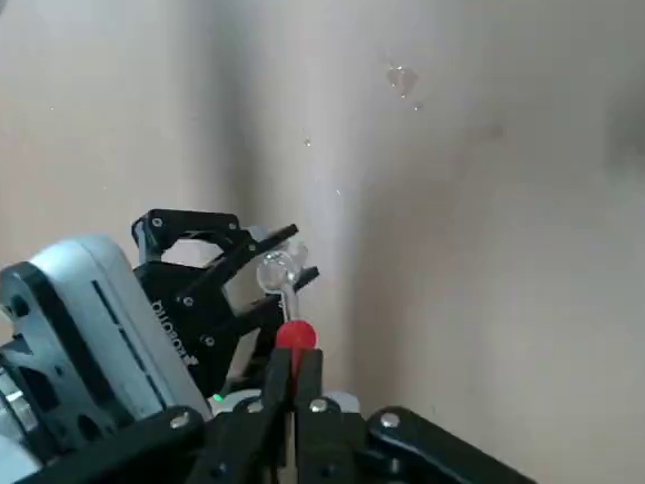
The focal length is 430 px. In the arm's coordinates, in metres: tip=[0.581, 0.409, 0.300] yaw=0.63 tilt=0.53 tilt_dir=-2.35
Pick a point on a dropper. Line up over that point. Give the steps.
Dropper: at (296, 335)
Spot straight below the gripper: (471, 221)
Gap right in the image ≈ -0.006 m
Gap up in the image ≈ 0.009 m, ignoring height (the point only appears below the landing spot because of the viewpoint)
Image right, in the arm's axes = (cos(yaw), sin(yaw)) = (cos(0.63), sin(0.63)) = (0.808, 0.589)
Image up, in the arm's axes = (-sin(yaw), cos(yaw)) = (-0.589, 0.808)
Move = gap right · image right + gap up · image up = -0.006 · (0.808, 0.589) + 0.009 · (-0.589, 0.808) = (-0.010, 0.004) m
New position = tip + move = (0.581, 0.409) + (-0.010, 0.004) = (0.571, 0.413) m
Distance to move = √((-0.010)² + 0.004²) = 0.011 m
Lined up to begin with (within 0.02 m)? 0.011 < 0.02, so yes
